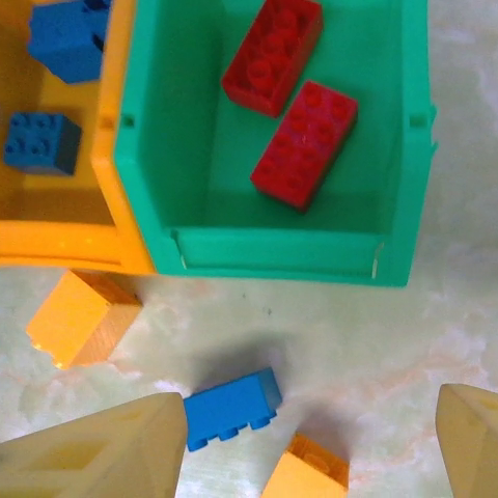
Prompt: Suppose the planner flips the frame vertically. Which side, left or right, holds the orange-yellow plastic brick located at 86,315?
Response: left

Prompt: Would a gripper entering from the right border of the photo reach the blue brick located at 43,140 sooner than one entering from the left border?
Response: no

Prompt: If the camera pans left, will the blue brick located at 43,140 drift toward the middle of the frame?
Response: yes

